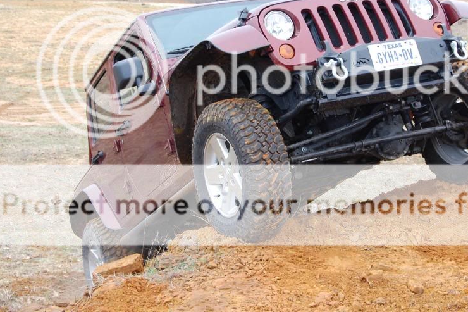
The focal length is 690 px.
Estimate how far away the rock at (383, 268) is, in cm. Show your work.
Edge pixels: (373, 265), (393, 270)
True size: about 11.6 cm
Size in the image = sqrt((393 - 373)^2 + (270 - 265)^2) = 21 px
Depth = focal length * true size / size in the image = 690 * 11.6 / 21 = 381.1 cm
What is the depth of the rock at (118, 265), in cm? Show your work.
Edge pixels: (92, 274), (144, 261)
True size: about 35.6 cm
Size in the image = sqrt((144 - 92)^2 + (274 - 261)^2) = 54 px
Depth = focal length * true size / size in the image = 690 * 35.6 / 54 = 454.9 cm
